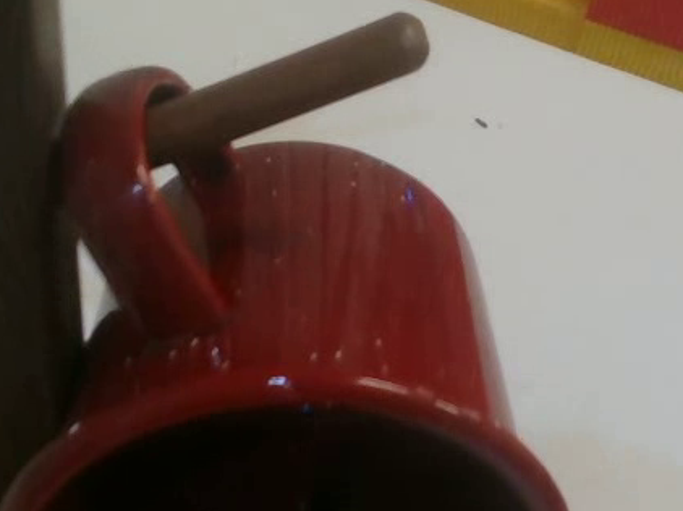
The picture puts the low peg at a depth of 15.8 centimetres.
The longest visible dimension of the low peg is 4.8 centimetres.
